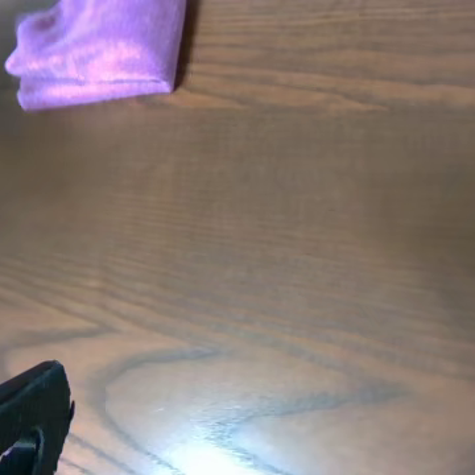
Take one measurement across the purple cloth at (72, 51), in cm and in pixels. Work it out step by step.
Physical size: about 15.1 cm
Endpoints: (7, 59), (179, 40)
Size in the image = sqrt((179 - 7)^2 + (59 - 40)^2) = 173 px
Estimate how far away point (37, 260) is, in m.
0.336
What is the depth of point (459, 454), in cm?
21.9
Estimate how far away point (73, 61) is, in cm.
34.4
